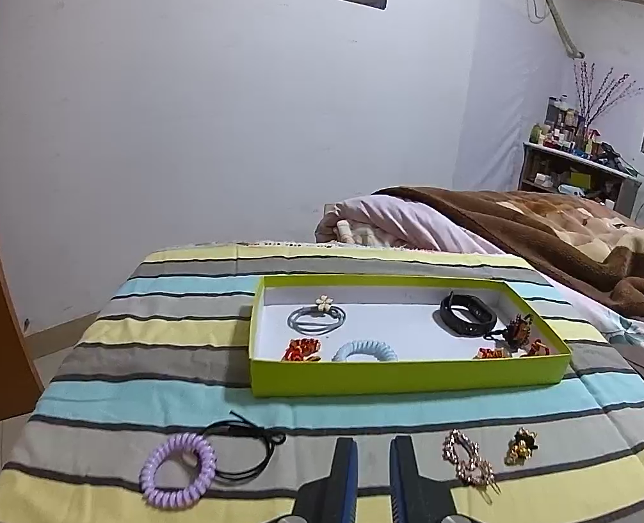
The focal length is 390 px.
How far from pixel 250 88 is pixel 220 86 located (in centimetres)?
11.0

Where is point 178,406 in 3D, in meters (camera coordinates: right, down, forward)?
(-0.110, 0.102, 0.267)

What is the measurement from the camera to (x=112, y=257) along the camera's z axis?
1.223 metres

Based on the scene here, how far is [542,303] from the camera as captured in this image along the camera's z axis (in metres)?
0.449

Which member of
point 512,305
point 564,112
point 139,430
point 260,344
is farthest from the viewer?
point 564,112

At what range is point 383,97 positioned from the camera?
1593 mm

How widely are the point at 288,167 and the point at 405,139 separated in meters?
0.597

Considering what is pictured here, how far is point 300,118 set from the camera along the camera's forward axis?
1.437 metres

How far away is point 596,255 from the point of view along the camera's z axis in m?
0.743

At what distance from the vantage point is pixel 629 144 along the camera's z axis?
1.983 metres

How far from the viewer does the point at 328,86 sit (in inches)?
56.70

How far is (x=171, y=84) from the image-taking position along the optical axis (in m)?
1.137

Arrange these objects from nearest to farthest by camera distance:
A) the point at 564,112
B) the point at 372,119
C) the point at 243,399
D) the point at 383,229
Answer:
the point at 243,399
the point at 383,229
the point at 372,119
the point at 564,112

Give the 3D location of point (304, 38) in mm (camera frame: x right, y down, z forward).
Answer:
(-90, -845, 1307)

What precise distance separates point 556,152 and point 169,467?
103.46 inches

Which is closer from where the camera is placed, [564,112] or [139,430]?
[139,430]

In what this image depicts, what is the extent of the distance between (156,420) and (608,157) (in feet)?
8.388

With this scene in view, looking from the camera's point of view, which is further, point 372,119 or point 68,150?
point 372,119

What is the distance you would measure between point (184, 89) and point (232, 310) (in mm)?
1059

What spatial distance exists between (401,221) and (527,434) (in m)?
0.601

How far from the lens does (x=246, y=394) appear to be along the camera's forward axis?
285 millimetres

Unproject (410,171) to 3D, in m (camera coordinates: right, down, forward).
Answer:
(0.410, -0.441, 1.835)

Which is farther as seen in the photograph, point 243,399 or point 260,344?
point 260,344
